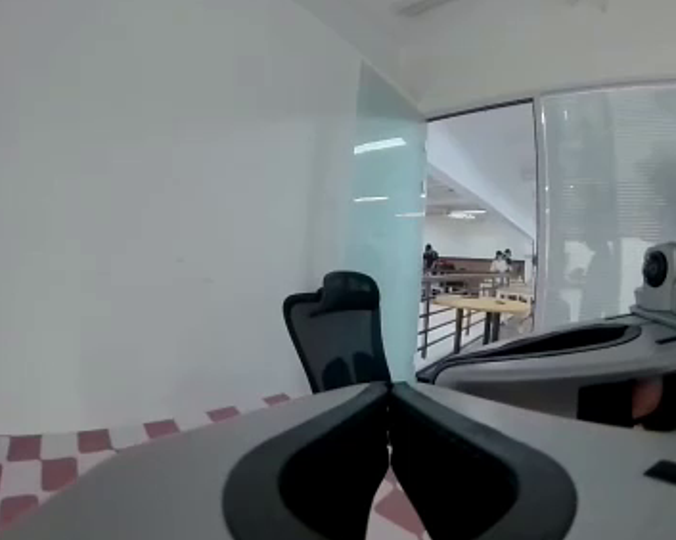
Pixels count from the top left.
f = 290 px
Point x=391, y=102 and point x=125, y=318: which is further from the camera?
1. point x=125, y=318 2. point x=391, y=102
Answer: 2
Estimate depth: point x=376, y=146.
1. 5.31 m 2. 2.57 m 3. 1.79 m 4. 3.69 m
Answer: 3
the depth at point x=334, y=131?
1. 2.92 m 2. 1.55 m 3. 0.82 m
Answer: 2
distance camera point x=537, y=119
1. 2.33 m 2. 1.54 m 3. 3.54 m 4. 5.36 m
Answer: 2
